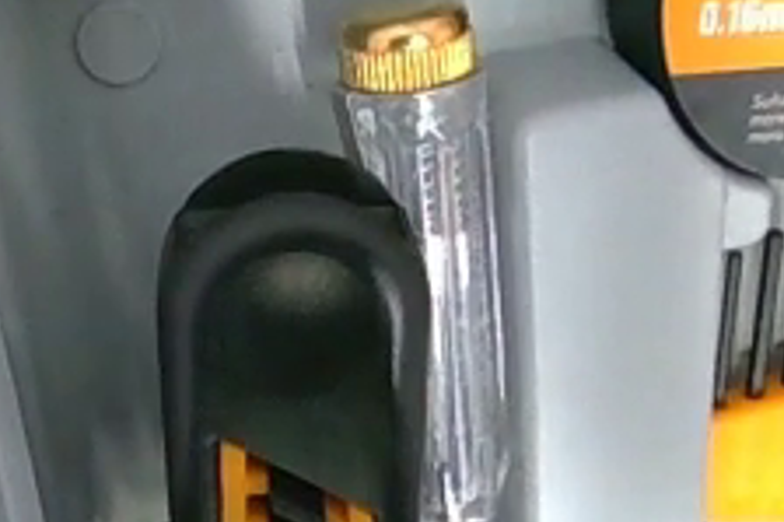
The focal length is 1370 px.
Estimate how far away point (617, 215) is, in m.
0.143
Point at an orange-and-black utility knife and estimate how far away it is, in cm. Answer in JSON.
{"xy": [295, 313], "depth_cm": 12.1}
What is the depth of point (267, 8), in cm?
13.7
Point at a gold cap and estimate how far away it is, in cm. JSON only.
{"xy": [414, 43], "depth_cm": 13.1}
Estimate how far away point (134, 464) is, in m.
0.161
